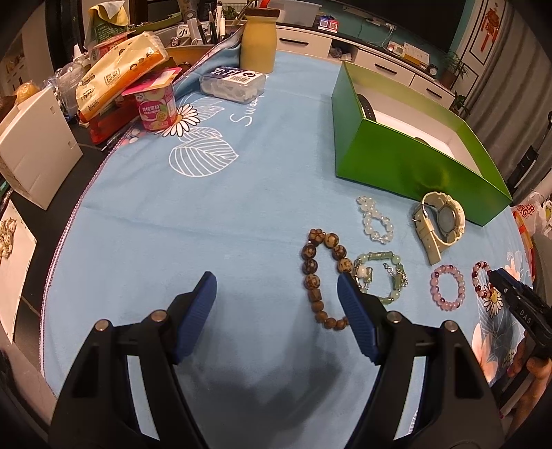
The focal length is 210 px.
Say how much deeper the point at (200, 85) sits than the point at (298, 162). -> The point at (200, 85) sits 0.048 meters further back.
Say how much deeper the point at (284, 84) sits than the point at (174, 191). -> The point at (284, 84) sits 0.141 meters further back.
Say how much deeper the point at (246, 143) sits than the point at (265, 203). -> The point at (246, 143) sits 0.038 meters further back.
Estimate depth: the point at (220, 387). -> That's 0.104 meters.
How much is the distance from the point at (298, 162) to the point at (284, 84)? -> That's roughly 0.204 meters.
Estimate the true distance between the point at (265, 203) and the point at (174, 191). -> approx 0.084 meters
